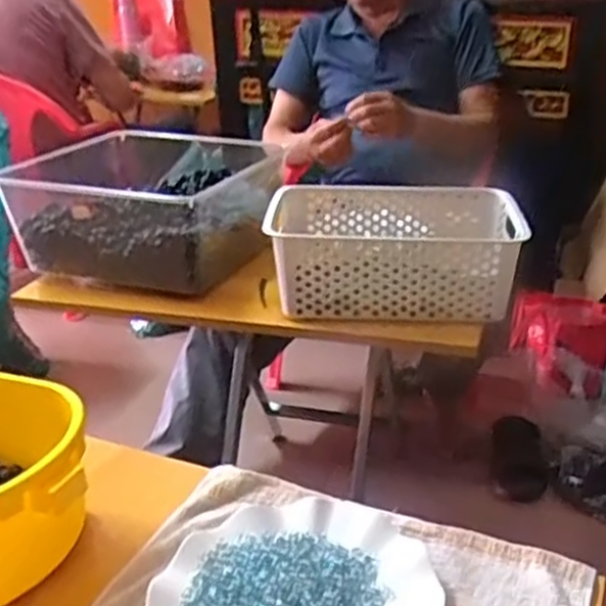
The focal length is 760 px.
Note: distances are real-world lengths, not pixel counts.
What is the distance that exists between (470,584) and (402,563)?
0.051 m

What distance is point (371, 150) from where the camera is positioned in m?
1.515

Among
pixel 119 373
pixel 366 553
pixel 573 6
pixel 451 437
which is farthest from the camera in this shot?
pixel 119 373

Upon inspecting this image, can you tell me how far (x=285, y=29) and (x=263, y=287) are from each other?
107.3cm

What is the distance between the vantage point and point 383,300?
0.917 m

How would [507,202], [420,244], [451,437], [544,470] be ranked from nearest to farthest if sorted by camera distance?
[420,244], [507,202], [544,470], [451,437]

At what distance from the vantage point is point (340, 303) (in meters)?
0.929

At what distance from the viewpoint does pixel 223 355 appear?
1408mm

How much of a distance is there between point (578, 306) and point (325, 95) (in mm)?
797

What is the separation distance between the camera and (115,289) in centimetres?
102.9

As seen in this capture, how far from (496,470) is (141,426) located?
988 millimetres

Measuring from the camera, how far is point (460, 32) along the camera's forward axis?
167.8 centimetres

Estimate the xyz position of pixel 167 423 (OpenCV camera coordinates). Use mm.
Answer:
(-231, 209, 1330)

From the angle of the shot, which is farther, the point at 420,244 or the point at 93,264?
the point at 93,264

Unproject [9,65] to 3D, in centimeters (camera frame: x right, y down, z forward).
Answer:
(-74.1, -60.1, 205.6)

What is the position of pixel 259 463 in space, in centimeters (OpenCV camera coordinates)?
(-8.5, 32.0, 151.6)

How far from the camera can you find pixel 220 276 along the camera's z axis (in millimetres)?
997

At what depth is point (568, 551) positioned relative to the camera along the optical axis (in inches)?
50.36

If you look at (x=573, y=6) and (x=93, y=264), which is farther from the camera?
(x=573, y=6)

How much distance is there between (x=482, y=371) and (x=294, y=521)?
114.3 centimetres

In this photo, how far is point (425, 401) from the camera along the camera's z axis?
1595 millimetres

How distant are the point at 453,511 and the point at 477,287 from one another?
0.610 meters

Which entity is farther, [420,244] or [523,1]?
[523,1]
